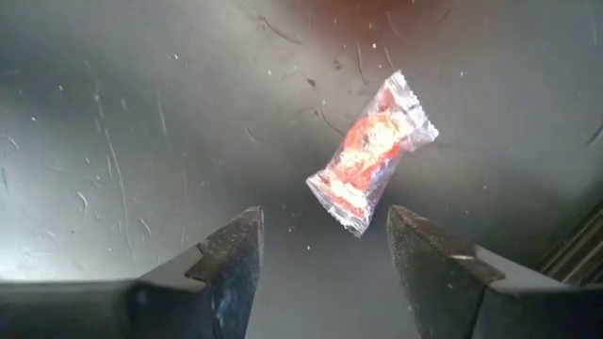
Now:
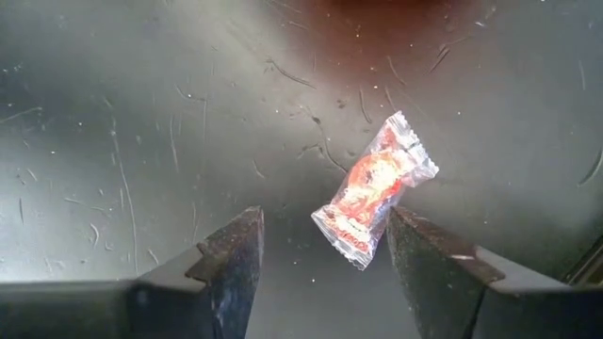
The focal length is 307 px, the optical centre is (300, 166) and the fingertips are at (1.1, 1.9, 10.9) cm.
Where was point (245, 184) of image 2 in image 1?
[237, 150]
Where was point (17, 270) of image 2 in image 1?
[5, 242]
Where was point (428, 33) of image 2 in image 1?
out of view
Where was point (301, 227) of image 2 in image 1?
[295, 194]
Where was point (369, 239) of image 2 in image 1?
[366, 205]
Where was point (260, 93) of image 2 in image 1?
[251, 53]
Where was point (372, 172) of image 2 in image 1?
[369, 136]
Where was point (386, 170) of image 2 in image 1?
[384, 133]
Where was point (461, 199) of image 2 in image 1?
[460, 164]
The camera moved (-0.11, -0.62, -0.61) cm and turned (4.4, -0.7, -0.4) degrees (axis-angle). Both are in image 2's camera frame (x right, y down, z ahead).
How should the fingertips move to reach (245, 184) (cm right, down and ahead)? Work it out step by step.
Same point in image 1: (237, 150)
Lens distortion: small
Corrected for the turn = (237, 150) rotated by (-4.4, 0.7, 0.4) degrees = (241, 173)
Shift in y = 173 - 184 = -11 px
Pixels from centre = 173 - 166 = 7 px
Depth = (focal length * move down - pixels from centre * move ahead) / shift = (307 * (-0.62) - 7 * (-0.61)) / (-11) = (-190.34 - (-4.27)) / (-11) = -186.07 / (-11) = 16.9 cm
Right of the camera = (x - centre x) * depth / focal length = (245 - 300) * 16.9 / 307 = -3.0 cm
Down from the camera = (y - centre y) * depth / focal length = (184 - 166) * 16.9 / 307 = 1.0 cm
Offset = (right, down, depth) - fingertips = (-3.0, 1.0, 16.9) - (1.1, 1.9, 10.9) = (-4.1, -0.9, 6.0) cm
Between the fingers? no
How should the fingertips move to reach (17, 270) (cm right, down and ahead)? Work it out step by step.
Same point in image 1: (5, 242)
Lens distortion: small
Corrected for the turn = (5, 242) rotated by (-4.4, 0.7, 0.4) degrees = (5, 264)
Shift in x = 5 - 17 = -12 px
Pixels from centre = 5 - 300 = -295 px
Depth = (focal length * move right - pixels from centre * move ahead) / shift = (307 * (-0.11) - (-295) * (-0.61)) / (-12) = (-33.77 - 179.95) / (-12) = -213.72 / (-12) = 17.8 cm
Right of the camera: about -16.6 cm
Down from the camera: about 6.1 cm
Offset = (right, down, depth) - fingertips = (-16.6, 6.1, 17.8) - (1.1, 1.9, 10.9) = (-17.7, 4.2, 6.9) cm
Between the fingers? no
